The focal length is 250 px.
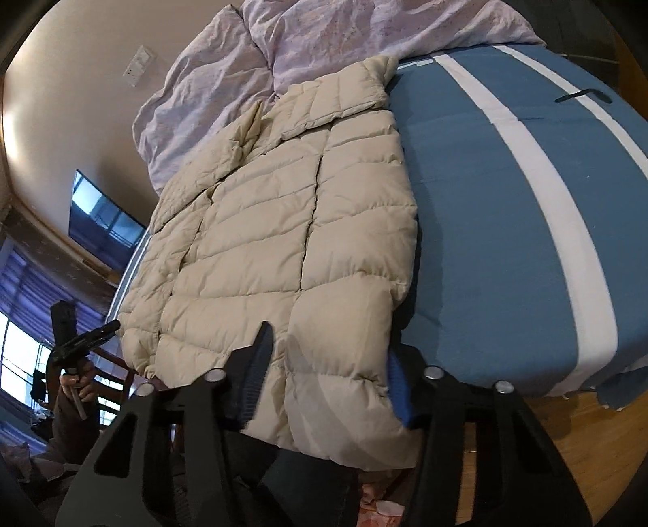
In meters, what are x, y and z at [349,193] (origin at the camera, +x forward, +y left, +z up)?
(0.162, -0.018, 0.047)

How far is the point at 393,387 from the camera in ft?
0.278

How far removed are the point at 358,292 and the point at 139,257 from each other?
69.7 cm

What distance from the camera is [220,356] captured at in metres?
0.160

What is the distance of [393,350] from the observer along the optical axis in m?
0.094

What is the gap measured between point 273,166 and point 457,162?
0.610 ft

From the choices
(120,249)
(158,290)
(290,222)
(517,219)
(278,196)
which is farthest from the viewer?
(120,249)

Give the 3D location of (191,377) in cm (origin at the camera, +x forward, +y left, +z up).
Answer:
(16.6, 10.6, -9.1)

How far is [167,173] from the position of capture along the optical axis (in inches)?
27.40

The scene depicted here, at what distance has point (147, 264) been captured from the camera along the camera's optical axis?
37.2 centimetres

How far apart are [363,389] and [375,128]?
0.198m

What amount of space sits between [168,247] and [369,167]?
0.301 m

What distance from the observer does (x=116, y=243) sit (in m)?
2.216

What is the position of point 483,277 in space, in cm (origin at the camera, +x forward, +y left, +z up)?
(11.0, -8.3, -0.7)

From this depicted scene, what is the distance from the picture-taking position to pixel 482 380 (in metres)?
0.086

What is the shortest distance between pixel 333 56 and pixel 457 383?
1.755 ft

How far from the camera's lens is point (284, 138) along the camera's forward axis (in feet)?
0.916

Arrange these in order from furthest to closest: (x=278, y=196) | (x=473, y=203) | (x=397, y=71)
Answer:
(x=397, y=71), (x=278, y=196), (x=473, y=203)

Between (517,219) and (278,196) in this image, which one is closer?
(517,219)

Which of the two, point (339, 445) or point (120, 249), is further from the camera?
point (120, 249)

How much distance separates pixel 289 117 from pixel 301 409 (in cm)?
35.3

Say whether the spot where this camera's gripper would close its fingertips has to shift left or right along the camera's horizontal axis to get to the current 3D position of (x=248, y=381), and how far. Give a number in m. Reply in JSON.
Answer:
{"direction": "left", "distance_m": 0.027}

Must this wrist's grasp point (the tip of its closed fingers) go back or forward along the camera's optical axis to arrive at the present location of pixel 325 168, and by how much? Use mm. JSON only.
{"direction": "forward", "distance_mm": 70}

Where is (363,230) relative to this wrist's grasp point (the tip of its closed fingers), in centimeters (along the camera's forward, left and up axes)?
(0.7, -2.1, 5.5)

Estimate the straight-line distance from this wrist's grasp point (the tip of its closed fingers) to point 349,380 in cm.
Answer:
3.6

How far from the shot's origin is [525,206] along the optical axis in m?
0.112

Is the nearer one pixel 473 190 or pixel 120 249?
pixel 473 190
